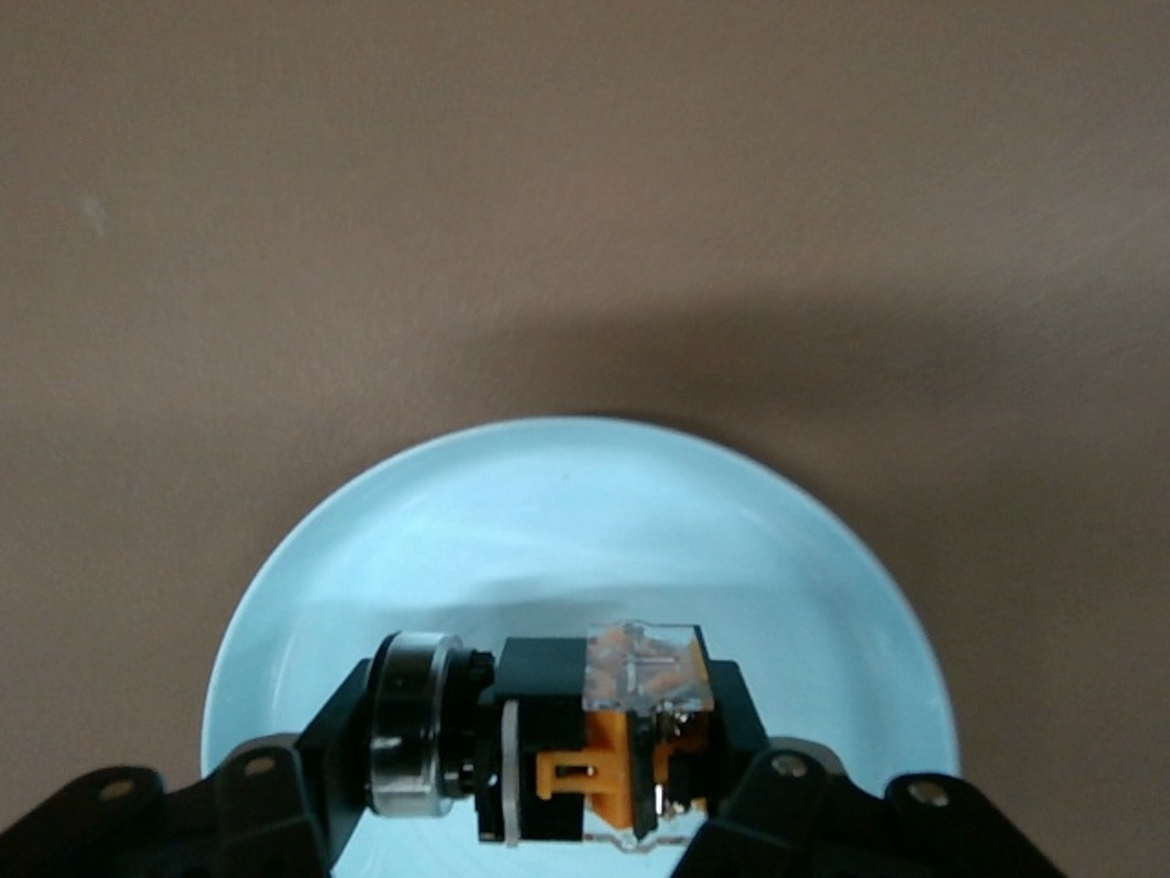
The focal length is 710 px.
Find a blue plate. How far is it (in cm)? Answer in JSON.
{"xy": [542, 525], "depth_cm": 17.9}
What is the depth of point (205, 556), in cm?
19.1
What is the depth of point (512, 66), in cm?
17.1
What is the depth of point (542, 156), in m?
0.17
